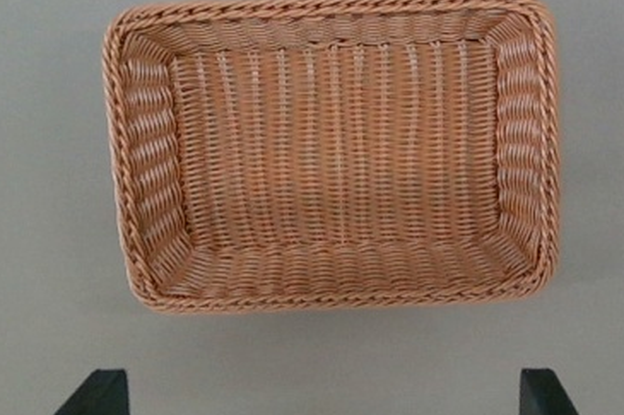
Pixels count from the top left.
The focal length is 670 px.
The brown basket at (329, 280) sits 0.384 metres from the gripper's fingertips.
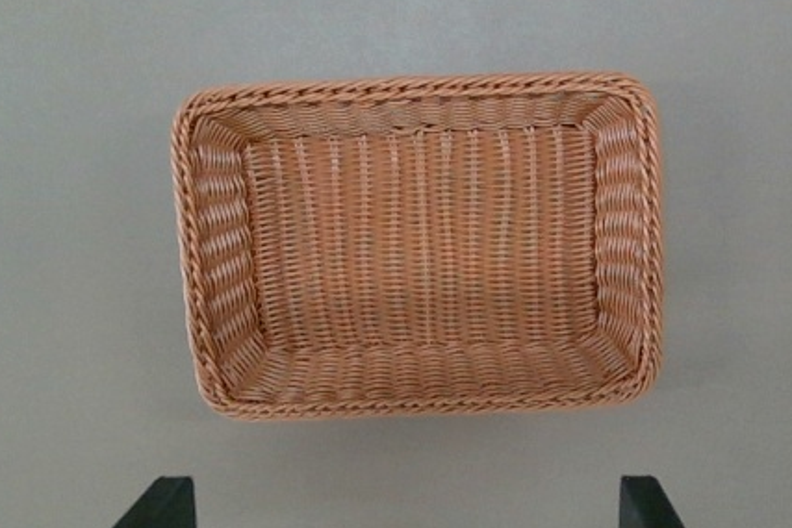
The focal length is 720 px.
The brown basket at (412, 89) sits 0.370 metres from the gripper's fingertips.
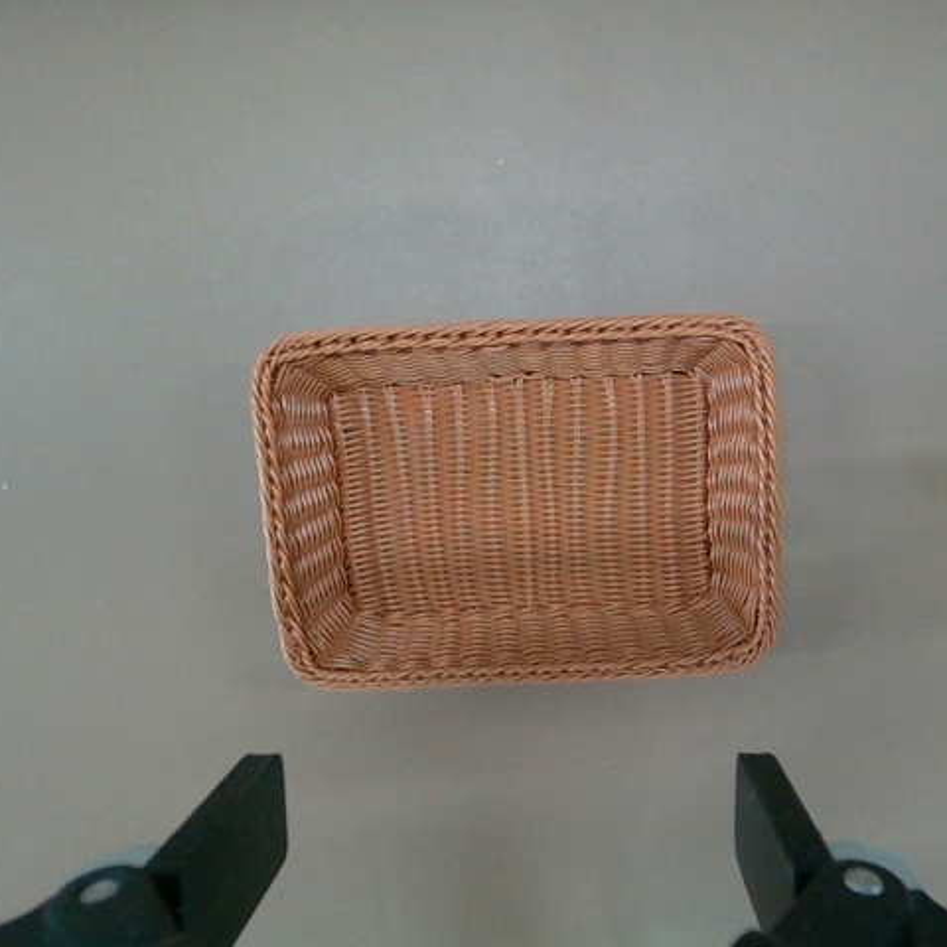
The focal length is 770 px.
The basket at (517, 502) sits 0.407 metres from the gripper's fingertips.
